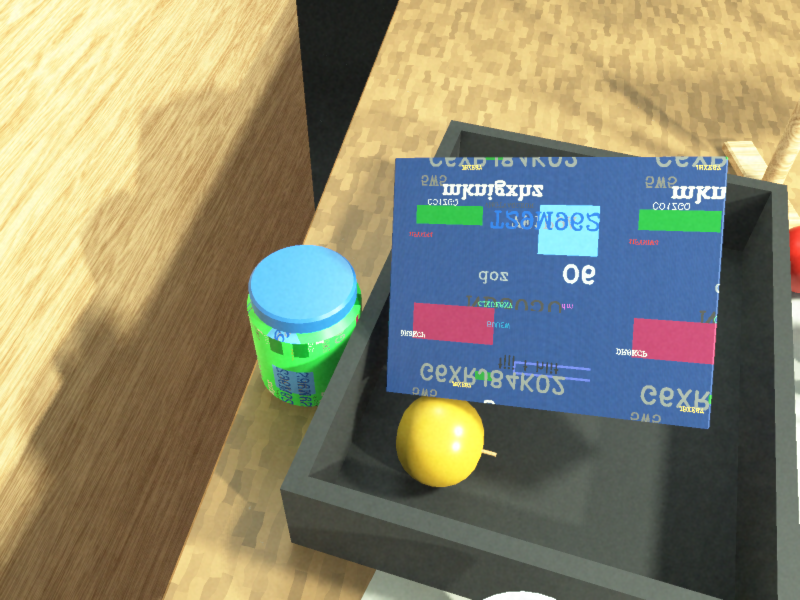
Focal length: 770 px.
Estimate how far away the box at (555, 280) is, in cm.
48.4
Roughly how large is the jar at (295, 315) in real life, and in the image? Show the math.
Actual span ≈ 11.5 cm
Endpoints: (264, 383), (327, 248)
Span in pixels = sqrt((327 - 264)^2 + (383 - 248)^2) = 149 px
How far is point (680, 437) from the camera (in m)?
0.575
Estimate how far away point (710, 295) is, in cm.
45.0
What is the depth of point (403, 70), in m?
0.914
